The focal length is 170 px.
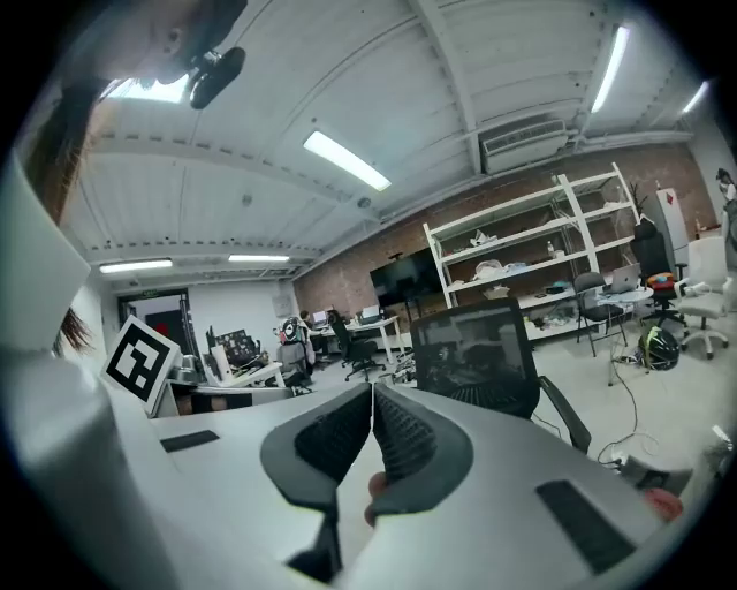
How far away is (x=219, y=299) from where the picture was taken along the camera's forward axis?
12.475ft

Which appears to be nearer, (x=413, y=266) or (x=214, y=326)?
(x=413, y=266)

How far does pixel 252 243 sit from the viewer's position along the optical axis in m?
3.23

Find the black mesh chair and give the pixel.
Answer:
(472,347)

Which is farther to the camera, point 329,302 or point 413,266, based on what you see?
point 329,302

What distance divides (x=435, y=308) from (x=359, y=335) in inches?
74.25

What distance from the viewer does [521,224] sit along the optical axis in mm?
2171

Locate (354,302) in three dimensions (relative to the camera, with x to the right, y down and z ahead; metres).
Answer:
(-0.473, 0.100, 4.252)

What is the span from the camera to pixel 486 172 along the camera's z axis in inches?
88.70

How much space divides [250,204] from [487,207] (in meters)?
3.81

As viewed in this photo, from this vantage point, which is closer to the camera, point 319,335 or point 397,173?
point 397,173

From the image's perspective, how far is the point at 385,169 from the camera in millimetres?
2301

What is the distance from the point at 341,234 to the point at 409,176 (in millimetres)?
2189

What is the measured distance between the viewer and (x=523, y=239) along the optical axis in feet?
6.67

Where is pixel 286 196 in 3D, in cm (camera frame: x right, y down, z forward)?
(-132.2, -154.7, 226.2)

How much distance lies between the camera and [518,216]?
216.9cm

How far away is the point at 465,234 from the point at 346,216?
2.33 m

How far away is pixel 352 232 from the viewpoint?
13.212 feet
